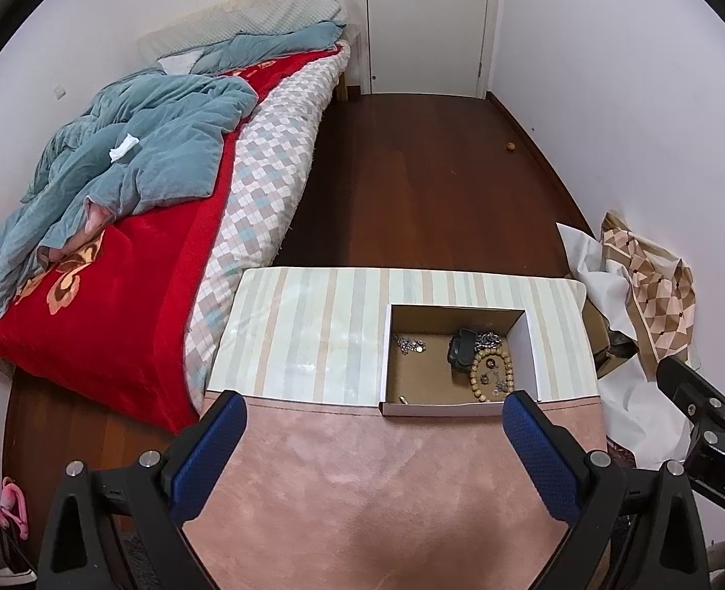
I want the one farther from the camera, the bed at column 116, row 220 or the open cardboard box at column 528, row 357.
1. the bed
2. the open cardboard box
1
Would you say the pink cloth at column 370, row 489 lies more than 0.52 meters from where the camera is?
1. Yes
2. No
2
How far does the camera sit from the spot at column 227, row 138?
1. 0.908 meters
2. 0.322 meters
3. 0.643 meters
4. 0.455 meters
3
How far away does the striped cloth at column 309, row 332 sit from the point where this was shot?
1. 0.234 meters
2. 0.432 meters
2
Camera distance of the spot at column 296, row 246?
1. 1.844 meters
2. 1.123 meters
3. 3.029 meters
2
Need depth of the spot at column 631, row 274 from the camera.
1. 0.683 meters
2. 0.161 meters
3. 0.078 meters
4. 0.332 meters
1
